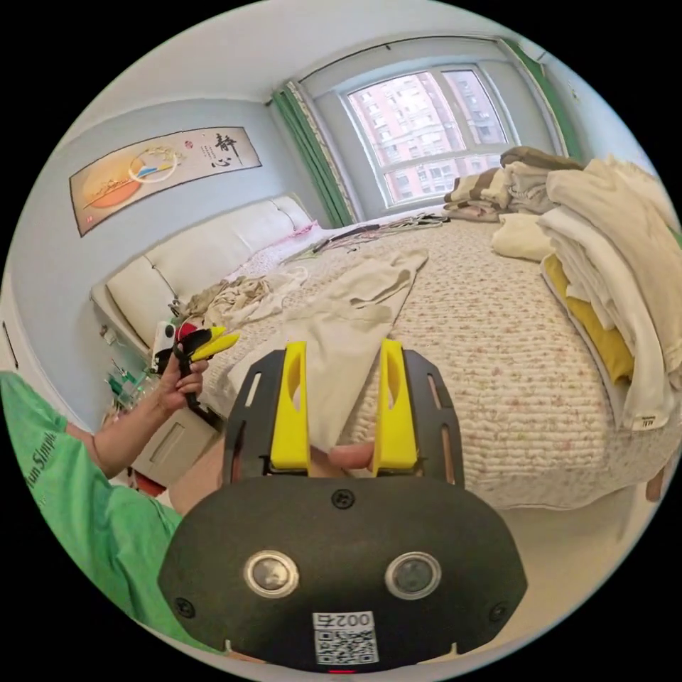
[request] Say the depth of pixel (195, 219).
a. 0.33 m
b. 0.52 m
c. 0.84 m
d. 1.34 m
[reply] d
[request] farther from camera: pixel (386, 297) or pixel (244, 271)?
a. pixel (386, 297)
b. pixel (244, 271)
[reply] b
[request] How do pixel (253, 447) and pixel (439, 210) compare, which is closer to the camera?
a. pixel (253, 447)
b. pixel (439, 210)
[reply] a
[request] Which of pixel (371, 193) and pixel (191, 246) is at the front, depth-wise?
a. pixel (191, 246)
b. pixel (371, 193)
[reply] a
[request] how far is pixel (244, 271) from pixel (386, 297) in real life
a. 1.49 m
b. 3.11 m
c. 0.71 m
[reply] a
